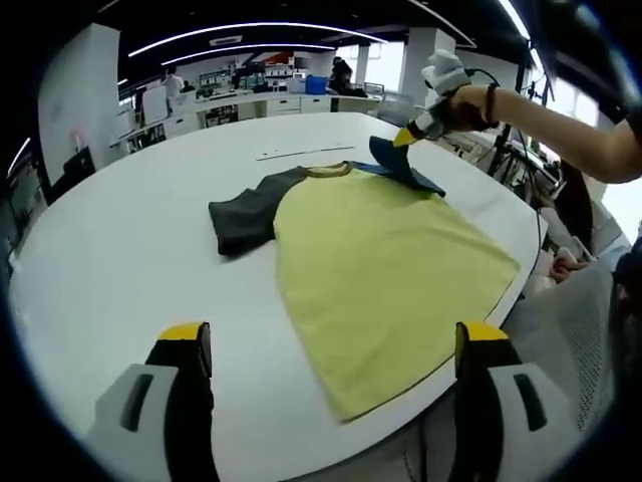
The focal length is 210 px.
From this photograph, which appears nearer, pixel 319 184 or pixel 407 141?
pixel 407 141

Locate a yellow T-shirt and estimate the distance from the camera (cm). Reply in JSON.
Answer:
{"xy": [381, 271], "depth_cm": 25.1}

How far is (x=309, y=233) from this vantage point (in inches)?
11.31

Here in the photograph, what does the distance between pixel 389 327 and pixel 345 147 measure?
1.755 ft

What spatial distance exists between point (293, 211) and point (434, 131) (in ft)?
0.841

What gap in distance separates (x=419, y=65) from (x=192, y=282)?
4.783 meters

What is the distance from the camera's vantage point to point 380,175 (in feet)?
1.468

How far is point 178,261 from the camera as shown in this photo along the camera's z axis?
23.7 centimetres

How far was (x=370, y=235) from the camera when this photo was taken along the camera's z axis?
297mm

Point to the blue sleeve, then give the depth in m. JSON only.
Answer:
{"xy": [396, 161], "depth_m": 0.371}

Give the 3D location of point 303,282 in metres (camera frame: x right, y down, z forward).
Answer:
(-0.030, 0.050, 0.232)

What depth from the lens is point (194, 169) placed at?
17.91 inches

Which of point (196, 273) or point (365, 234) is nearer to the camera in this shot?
point (196, 273)

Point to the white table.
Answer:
[120,251]

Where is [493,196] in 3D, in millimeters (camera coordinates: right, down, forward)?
(471, -119, 474)

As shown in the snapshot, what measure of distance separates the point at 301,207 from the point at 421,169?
15.33 inches

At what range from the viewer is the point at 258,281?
231 mm

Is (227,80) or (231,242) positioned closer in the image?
(231,242)

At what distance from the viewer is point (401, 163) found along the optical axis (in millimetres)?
369

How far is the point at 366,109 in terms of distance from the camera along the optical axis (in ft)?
9.105
